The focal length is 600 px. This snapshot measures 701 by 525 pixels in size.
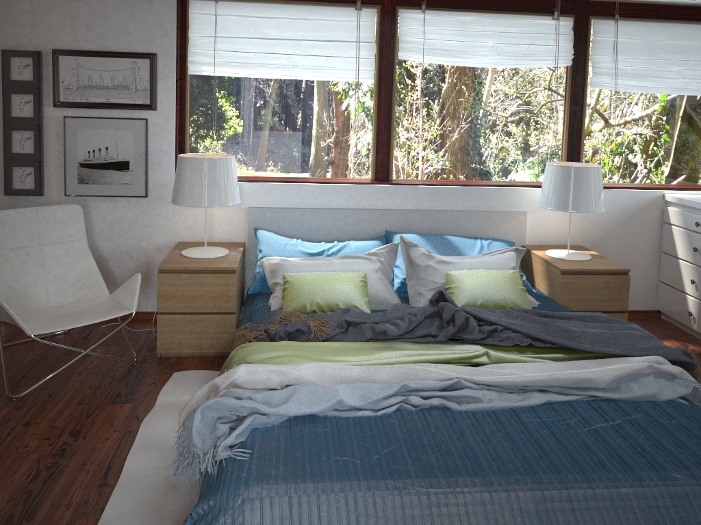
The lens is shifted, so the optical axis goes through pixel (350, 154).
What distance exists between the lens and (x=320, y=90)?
4.03 metres

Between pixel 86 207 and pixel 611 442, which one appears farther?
pixel 86 207

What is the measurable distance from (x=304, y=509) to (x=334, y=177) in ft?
8.35

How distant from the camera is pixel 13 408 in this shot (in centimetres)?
271

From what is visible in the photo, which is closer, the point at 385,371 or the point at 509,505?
the point at 509,505

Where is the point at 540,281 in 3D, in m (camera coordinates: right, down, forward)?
(1.20, 0.81, 3.76)

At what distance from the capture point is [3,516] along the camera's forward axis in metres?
2.01

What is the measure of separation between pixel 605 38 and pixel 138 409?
3672 mm

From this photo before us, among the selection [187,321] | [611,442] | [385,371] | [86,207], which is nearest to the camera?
[611,442]

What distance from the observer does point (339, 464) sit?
1.85 m

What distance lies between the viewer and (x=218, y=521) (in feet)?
5.39

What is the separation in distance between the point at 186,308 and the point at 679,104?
143 inches

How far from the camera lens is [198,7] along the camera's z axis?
387cm

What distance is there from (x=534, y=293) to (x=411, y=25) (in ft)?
6.25

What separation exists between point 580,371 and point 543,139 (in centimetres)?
215

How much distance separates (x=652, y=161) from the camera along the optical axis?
430 centimetres

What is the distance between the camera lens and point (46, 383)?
2.95m

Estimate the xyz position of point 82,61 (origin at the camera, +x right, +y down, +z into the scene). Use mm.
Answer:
(-1656, -576, 3691)

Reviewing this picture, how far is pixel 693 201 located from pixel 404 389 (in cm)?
267

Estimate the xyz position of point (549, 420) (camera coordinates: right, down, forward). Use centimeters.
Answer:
(72, 97, 216)

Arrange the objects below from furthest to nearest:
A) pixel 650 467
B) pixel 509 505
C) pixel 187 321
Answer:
pixel 187 321, pixel 650 467, pixel 509 505

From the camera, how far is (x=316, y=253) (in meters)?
3.63

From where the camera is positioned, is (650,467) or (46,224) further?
(46,224)
